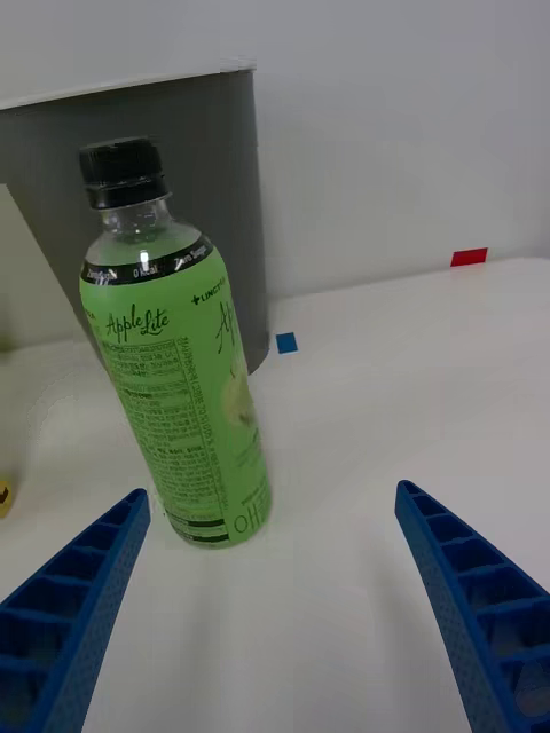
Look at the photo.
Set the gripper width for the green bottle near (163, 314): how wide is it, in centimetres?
~5.9 cm
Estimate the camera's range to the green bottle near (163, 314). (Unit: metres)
~0.172 m
